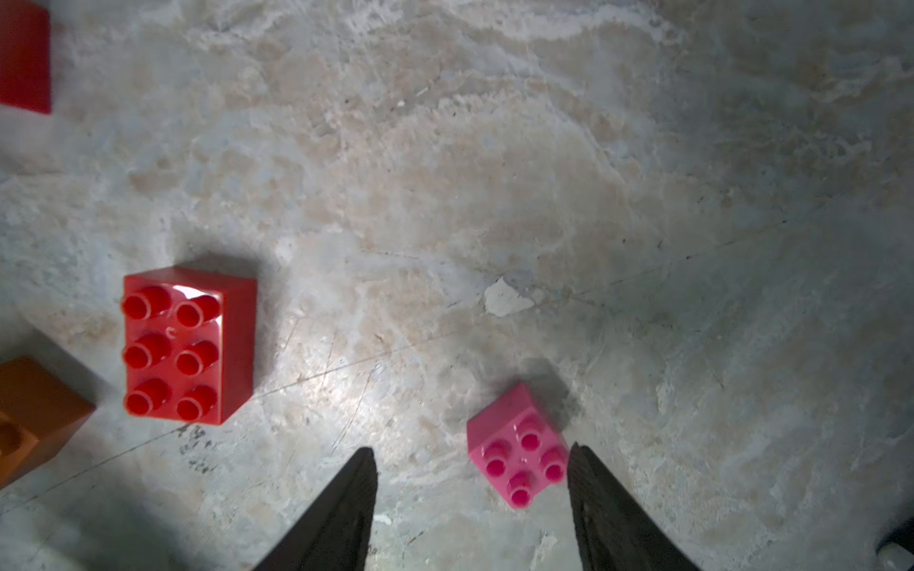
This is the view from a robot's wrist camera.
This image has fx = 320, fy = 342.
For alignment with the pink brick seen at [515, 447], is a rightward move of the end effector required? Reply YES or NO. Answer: YES
